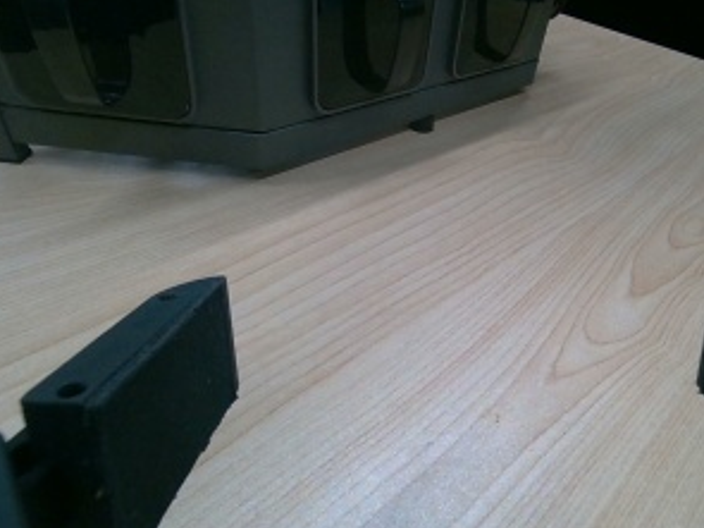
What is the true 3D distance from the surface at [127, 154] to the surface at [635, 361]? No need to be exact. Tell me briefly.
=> Roughly 275 millimeters.
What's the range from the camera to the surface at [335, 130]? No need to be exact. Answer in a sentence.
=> It's roughly 312 millimeters from the lens.
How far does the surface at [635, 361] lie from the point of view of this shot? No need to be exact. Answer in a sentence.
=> The camera is 192 millimeters from the surface at [635, 361].
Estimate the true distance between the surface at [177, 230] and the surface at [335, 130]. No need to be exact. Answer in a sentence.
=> I get 118 millimeters.
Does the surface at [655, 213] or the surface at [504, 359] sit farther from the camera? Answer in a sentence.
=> It would be the surface at [655, 213].
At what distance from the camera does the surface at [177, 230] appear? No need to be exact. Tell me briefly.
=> Maybe 241 millimeters.
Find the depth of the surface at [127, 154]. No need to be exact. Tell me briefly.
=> Close to 299 millimeters.
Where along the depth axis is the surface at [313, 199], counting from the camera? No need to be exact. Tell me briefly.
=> Maybe 269 millimeters.
